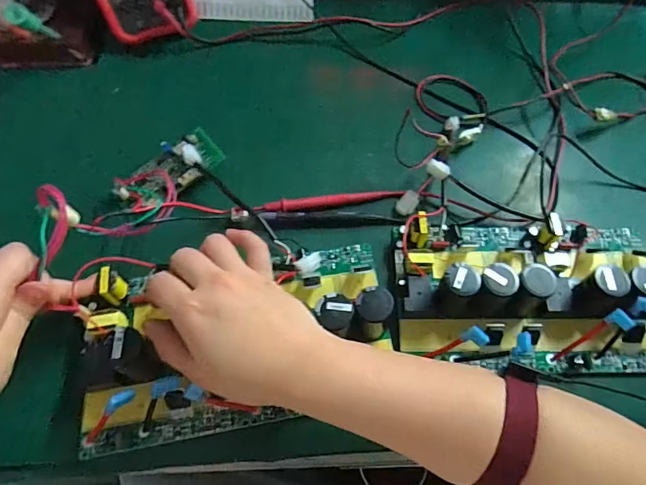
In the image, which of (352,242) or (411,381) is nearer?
(411,381)

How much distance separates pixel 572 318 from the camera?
356 millimetres

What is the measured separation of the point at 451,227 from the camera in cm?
40.8

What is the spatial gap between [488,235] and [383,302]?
14.9cm

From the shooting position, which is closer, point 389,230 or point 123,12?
point 389,230

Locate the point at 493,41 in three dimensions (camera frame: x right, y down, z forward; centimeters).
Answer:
(21.7, -25.5, 53.8)

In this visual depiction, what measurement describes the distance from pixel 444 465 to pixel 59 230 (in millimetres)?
294

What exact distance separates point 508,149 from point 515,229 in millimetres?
99

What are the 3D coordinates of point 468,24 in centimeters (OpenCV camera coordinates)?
(18.8, -28.0, 54.9)

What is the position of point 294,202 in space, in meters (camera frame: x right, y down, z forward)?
(-0.027, -0.038, 0.422)

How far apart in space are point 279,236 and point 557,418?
26.5 centimetres

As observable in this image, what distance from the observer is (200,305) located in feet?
0.93

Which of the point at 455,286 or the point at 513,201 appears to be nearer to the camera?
the point at 455,286

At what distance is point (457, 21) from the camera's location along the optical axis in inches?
21.72

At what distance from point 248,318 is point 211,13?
42.6 cm

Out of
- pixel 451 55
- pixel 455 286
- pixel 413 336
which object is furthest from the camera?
pixel 451 55

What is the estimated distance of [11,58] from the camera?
0.52m

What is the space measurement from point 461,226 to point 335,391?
23.0 cm

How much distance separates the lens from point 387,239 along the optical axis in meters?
0.42

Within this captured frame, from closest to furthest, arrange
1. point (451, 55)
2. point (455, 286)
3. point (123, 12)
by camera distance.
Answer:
point (455, 286), point (123, 12), point (451, 55)

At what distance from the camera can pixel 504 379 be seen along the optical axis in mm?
264

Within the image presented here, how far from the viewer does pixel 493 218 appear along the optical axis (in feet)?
1.39

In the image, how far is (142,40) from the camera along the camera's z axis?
0.52 metres
